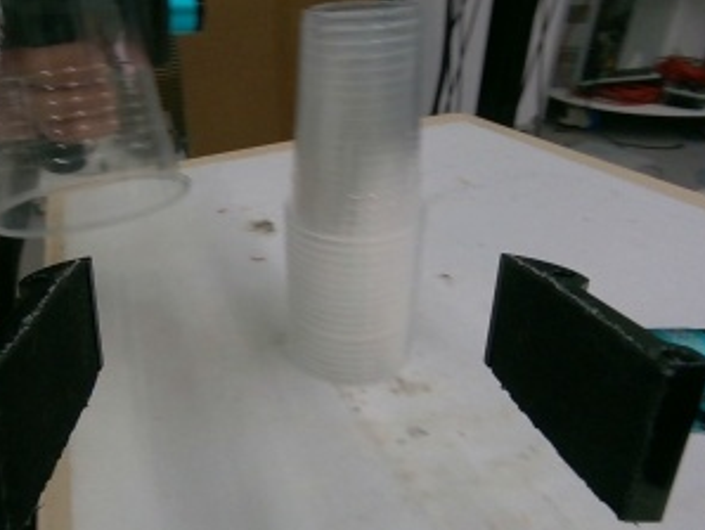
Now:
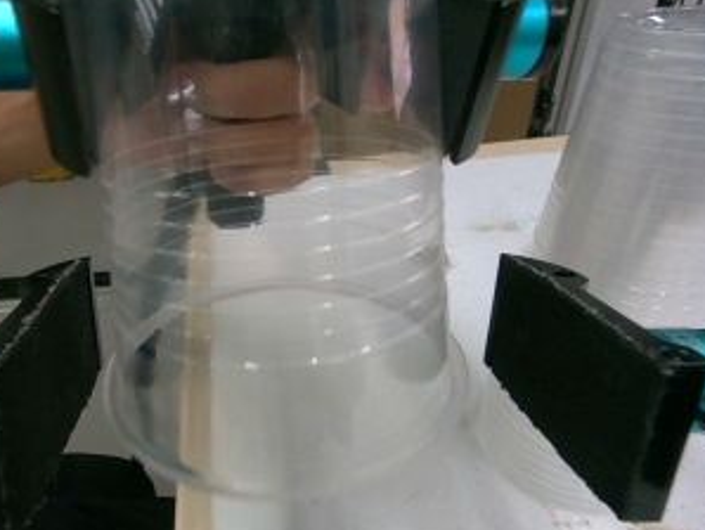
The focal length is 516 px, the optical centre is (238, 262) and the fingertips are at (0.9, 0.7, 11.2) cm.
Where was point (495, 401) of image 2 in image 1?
[299, 321]
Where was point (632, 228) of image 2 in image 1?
[341, 180]
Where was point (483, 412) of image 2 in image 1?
[290, 331]
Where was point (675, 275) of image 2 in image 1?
[369, 225]
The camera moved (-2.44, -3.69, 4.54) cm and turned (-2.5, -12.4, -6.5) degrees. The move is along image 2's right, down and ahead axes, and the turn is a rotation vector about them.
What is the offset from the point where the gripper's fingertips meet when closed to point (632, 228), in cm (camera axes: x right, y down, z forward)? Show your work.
In image 1: (341, 180)
Lens distortion: small
Without the rotation = (341, 180) rotated by (2.5, 12.4, 6.5) degrees = (477, 170)
Parallax in x = 477 − 632 = -155 px
Pixels from centre = 477 − 238 = 239 px
Depth = (focal length × move right − pixels from centre × move ahead) ÷ parallax = (516 × (-2.44) − 239 × 4.54) ÷ (-155) = (-1259.04 − 1085.06) ÷ (-155) = -2344.1 ÷ (-155) = 15.1 cm
Right of the camera ≈ 11.7 cm
Down from the camera ≈ -1.0 cm
From the fingertips = (right, down, depth) − fingertips = (11.7, -1.0, 15.1) − (0.9, 0.7, 11.2) = (10.8, -1.7, 3.9) cm
Is that point where the fingertips would close? no
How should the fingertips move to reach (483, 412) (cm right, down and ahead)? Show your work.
In image 1: (290, 331)
Lens distortion: small
Without the rotation = (290, 331) rotated by (2.5, 12.4, 6.5) degrees = (399, 323)
Parallax in y = 323 − 412 = -89 px
Pixels from centre = 323 − 262 = 61 px
Depth = (focal length × move down − pixels from centre × move ahead) ÷ parallax = (516 × (-3.69) − 61 × 4.54) ÷ (-89) = (-1904.04 − 276.94) ÷ (-89) = -2180.98 ÷ (-89) = 24.5 cm
Right of the camera ≈ 11.8 cm
Down from the camera ≈ 7.2 cm
From the fingertips = (right, down, depth) − fingertips = (11.8, 7.2, 24.5) − (0.9, 0.7, 11.2) = (10.9, 6.5, 13.3) cm
Is that point where the fingertips would close? no
